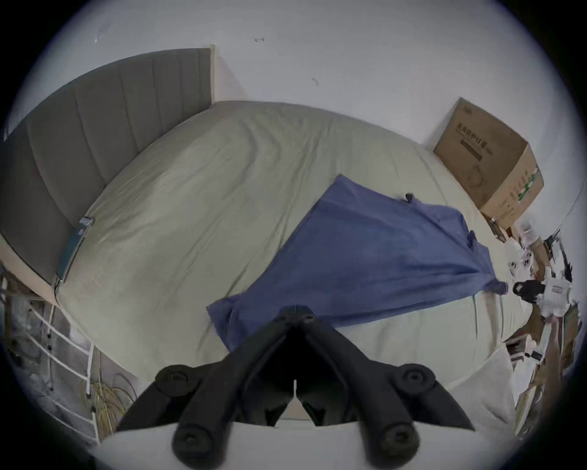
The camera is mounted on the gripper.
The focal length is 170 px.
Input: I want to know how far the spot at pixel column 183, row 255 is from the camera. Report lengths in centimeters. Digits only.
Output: 23.1
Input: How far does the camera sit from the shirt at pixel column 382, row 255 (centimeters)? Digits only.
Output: 27.4
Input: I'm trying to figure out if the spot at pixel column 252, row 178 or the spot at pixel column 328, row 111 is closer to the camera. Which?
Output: spot at pixel column 252, row 178
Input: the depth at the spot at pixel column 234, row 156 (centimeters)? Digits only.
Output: 39.5
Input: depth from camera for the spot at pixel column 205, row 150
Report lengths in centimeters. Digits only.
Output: 40.3
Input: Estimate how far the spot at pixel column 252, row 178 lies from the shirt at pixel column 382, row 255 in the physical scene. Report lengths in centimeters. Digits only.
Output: 29.3
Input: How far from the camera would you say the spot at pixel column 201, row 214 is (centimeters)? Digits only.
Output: 27.9
